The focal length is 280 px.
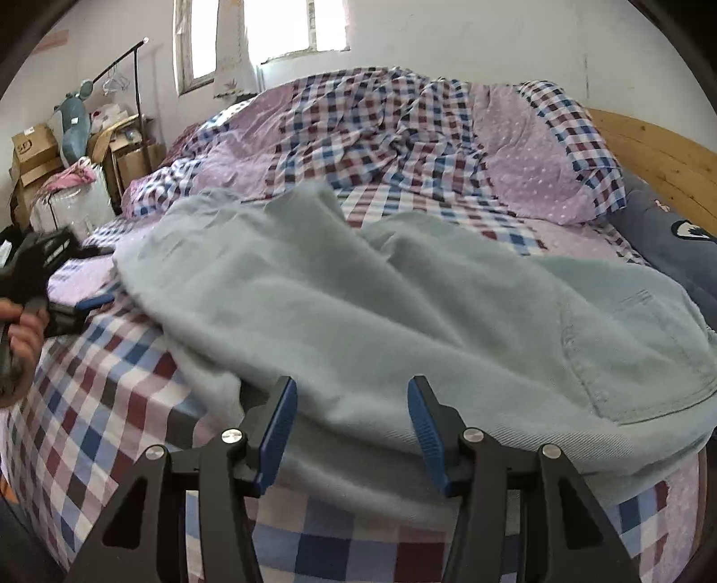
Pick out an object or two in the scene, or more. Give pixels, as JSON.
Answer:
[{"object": "clothes rack", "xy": [137, 82]}, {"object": "checked bedsheet", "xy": [112, 393]}, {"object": "wooden headboard", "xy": [659, 157]}, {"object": "back pocket", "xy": [637, 358]}]

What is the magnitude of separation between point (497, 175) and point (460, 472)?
26.18 inches

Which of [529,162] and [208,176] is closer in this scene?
[529,162]

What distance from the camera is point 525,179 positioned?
0.50 meters

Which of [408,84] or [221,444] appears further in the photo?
[408,84]

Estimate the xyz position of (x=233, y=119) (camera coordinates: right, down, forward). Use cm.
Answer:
(-39.1, -62.3, 67.8)

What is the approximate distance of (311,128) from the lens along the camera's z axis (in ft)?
2.01

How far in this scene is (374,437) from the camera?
0.12m

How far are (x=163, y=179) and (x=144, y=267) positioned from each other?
51.0 centimetres

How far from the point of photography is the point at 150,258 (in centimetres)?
32.2

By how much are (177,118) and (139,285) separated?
146.9cm

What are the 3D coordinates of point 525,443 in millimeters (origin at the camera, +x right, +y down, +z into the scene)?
(77, 59, 95)

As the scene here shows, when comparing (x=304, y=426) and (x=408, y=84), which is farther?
(x=408, y=84)

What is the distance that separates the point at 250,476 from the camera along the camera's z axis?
62 mm

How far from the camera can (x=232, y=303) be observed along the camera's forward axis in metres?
0.20

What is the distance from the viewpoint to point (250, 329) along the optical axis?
0.18 m

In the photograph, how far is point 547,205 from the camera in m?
0.47

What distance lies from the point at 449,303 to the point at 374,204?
0.33m
